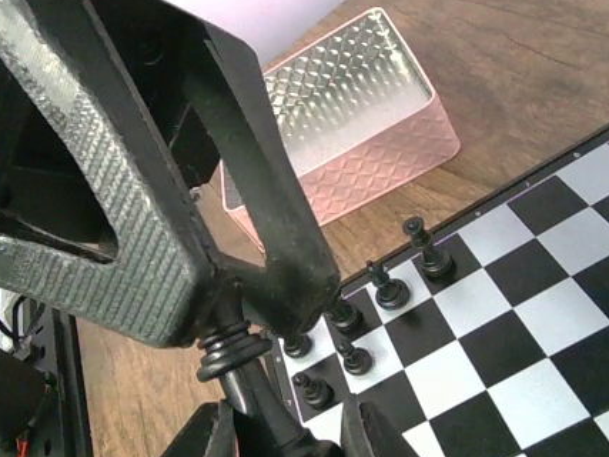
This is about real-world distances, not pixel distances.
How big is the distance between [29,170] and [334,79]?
0.432 metres

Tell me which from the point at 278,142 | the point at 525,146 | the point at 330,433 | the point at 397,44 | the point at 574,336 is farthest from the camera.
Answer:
the point at 397,44

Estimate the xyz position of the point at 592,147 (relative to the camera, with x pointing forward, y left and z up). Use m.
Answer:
(0.322, -0.163, 0.046)

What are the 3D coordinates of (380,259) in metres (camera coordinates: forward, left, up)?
(0.350, -0.047, -0.019)

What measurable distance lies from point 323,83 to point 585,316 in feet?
1.114

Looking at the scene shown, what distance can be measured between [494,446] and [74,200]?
207 millimetres

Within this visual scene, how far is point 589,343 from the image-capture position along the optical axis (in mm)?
255

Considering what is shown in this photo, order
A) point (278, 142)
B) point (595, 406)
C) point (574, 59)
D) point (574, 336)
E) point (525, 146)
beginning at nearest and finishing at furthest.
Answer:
point (278, 142), point (595, 406), point (574, 336), point (525, 146), point (574, 59)

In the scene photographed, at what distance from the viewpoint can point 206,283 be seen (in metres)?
0.078

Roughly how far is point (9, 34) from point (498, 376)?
24.8cm

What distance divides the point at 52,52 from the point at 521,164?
0.330m

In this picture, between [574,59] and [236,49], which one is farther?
[574,59]

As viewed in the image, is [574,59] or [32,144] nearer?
[32,144]

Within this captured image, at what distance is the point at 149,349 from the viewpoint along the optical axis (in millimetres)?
437

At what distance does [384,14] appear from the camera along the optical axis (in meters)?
0.474

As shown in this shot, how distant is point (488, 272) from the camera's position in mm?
305

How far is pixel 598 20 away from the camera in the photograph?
41.0 cm

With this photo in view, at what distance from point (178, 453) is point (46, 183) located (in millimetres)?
86

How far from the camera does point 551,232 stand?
301 mm

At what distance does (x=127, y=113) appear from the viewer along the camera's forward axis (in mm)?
86

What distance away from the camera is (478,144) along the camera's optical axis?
15.47 inches

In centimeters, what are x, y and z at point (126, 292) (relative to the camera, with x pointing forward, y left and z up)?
(8.3, 2.7, -1.0)

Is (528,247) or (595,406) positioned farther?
(528,247)
